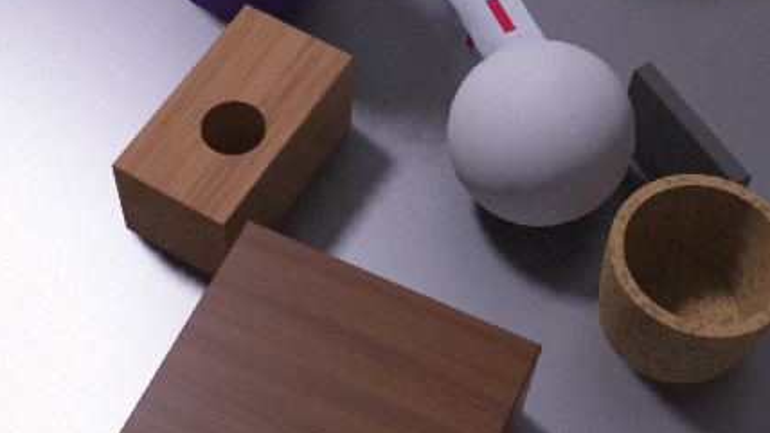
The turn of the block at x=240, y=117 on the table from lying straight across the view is 60°.
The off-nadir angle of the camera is 32°.
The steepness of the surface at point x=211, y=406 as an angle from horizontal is 0°.
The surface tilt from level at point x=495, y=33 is 0°.
